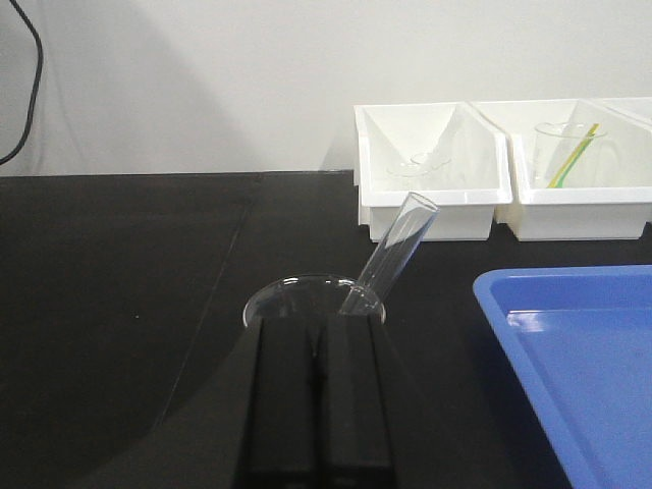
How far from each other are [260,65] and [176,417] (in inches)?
28.26

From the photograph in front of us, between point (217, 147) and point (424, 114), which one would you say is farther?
point (217, 147)

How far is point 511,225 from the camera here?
560 millimetres

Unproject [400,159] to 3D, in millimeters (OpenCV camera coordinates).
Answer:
(125, -92, 719)

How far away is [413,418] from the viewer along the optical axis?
0.079m

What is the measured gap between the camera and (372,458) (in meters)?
0.070

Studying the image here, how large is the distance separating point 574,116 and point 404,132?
225 mm

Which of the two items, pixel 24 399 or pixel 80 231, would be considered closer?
pixel 24 399

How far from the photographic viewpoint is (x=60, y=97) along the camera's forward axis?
2.551ft

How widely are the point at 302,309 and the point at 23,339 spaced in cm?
26.9

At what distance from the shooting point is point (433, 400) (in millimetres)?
340

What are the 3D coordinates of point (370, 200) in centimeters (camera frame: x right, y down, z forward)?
(5.9, -2.4, 51.7)

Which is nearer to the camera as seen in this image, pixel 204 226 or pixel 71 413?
pixel 71 413

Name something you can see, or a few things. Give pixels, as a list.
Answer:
- clear beaker (296, 288)

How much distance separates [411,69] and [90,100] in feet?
1.606

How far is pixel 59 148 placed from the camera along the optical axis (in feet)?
2.657

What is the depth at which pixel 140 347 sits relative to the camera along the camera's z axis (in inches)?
16.05

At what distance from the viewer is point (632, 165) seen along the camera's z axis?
53.9cm
